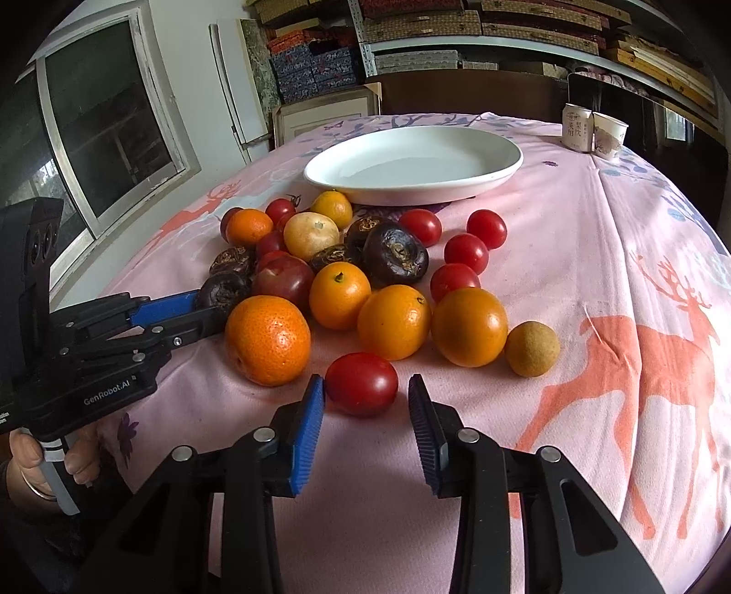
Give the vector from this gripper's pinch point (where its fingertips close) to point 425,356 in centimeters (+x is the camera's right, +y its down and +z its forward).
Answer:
(2.8, -1.4, 1.0)

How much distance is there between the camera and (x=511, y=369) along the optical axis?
12.4cm

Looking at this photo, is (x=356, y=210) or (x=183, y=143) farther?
(x=183, y=143)

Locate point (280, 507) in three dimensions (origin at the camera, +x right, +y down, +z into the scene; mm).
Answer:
(-36, 81, 92)

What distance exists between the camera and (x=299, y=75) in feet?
3.80

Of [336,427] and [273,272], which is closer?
[336,427]

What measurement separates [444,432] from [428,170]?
311 millimetres

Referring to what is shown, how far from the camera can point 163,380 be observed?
0.488 feet

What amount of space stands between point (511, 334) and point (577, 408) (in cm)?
5.1

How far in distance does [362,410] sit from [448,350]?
4.7cm

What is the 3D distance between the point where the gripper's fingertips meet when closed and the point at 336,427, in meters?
0.02

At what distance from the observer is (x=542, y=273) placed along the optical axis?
0.17m

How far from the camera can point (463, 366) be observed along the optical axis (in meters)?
0.12

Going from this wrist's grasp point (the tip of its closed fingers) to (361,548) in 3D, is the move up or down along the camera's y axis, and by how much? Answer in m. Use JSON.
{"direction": "down", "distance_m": 0.051}

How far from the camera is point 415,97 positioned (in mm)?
1017

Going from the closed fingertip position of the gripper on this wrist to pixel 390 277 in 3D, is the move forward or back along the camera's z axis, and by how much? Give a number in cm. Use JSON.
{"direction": "forward", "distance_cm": 3.9}

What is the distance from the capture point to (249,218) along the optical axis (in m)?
0.22

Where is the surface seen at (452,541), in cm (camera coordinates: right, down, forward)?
(3.1, 8.3, 7.3)

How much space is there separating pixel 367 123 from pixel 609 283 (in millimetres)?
664

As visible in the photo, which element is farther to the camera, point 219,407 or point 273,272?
point 273,272

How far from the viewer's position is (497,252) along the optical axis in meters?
0.19

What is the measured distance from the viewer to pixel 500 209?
0.23 metres

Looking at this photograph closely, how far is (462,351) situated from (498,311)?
0.078ft

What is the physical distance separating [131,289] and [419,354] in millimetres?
336

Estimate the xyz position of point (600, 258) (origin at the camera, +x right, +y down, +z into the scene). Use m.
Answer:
(0.184, -0.042, 0.163)

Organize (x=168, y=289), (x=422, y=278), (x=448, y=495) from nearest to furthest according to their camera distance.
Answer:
1. (x=448, y=495)
2. (x=422, y=278)
3. (x=168, y=289)

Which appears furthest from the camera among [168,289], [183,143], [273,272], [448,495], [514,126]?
[183,143]
